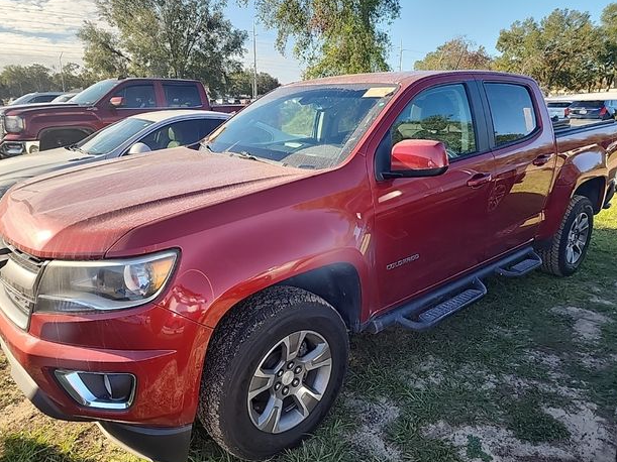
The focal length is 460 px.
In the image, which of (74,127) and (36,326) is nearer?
(36,326)

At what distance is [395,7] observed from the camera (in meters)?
17.0

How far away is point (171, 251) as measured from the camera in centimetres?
182

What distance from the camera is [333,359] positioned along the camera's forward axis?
2.43 m

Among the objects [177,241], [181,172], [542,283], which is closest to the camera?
[177,241]

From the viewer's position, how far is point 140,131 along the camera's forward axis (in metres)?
5.89

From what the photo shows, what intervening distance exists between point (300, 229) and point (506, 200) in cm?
199

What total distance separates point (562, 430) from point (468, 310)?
1460 millimetres

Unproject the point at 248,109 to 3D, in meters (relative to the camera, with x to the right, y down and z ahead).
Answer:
(-0.47, -0.96, 3.64)

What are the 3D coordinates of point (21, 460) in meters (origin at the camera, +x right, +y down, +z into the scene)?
(-1.40, 1.12, 2.26)

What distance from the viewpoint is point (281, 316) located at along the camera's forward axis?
2110mm

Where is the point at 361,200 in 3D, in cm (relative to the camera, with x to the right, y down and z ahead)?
(28, -16, 246)

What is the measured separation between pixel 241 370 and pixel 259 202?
0.74m

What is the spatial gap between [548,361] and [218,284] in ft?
8.20

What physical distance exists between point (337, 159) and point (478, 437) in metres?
1.66

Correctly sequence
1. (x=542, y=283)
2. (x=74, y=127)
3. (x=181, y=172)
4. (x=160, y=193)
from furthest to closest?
1. (x=74, y=127)
2. (x=542, y=283)
3. (x=181, y=172)
4. (x=160, y=193)

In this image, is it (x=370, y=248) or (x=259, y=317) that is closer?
(x=259, y=317)

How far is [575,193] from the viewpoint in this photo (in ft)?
14.8

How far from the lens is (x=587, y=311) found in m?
3.96

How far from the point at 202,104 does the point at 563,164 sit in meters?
7.72

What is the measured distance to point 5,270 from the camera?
2.10 m

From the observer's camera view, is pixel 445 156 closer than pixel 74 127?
Yes

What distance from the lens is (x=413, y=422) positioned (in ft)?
8.47
